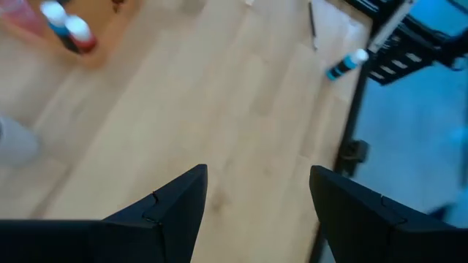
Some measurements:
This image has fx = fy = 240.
sideways offset the white cap located at [75, 24] vs gripper
Answer in a sentence.

To line the gripper up with the white cap located at [75, 24], it needs to move 9.9 in left.

Tell me how far into the scene the white cap located at [75, 24] sits, measured from the camera. Answer in a sentence.

Measured from the camera, the white cap located at [75, 24] is 13.8 in away.

